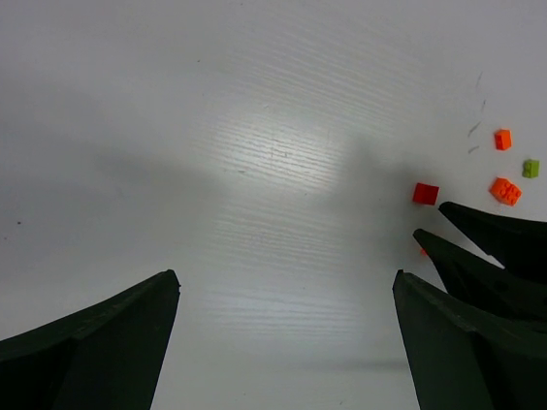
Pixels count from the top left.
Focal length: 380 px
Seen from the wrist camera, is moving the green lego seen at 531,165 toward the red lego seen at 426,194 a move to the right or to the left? left
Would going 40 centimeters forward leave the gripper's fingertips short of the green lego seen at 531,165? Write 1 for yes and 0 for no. 0
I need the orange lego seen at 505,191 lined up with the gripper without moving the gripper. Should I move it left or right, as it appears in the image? left
